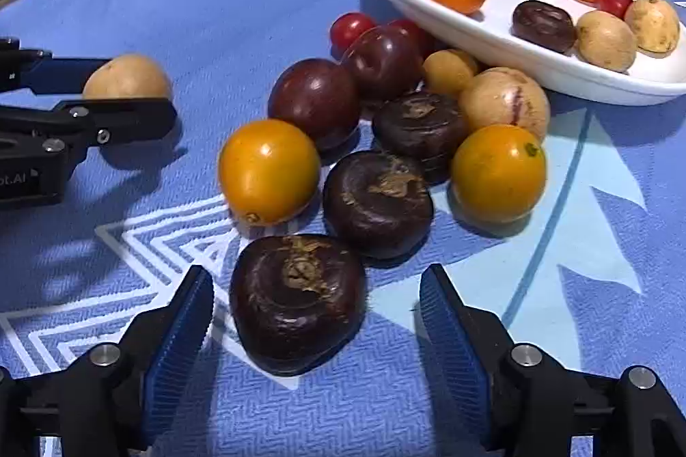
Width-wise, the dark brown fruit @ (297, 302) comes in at 4.2 centimetres.
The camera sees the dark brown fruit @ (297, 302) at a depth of 11.8 centimetres.
